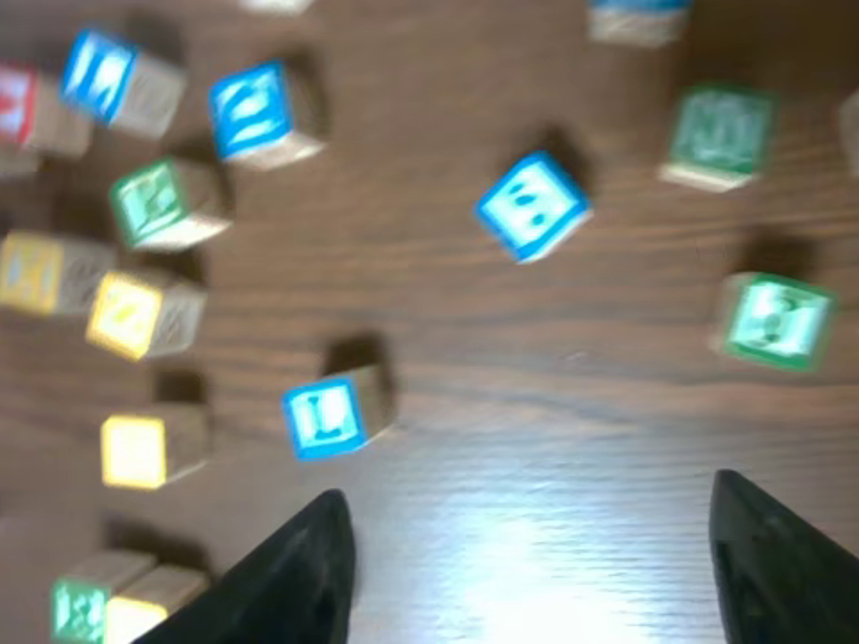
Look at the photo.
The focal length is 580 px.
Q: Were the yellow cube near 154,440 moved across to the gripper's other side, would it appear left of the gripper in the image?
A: no
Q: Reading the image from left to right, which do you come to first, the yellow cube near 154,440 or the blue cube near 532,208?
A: the yellow cube
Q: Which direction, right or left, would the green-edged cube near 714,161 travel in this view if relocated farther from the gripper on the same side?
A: right
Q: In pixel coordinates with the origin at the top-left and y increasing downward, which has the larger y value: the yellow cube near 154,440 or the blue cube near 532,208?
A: the yellow cube
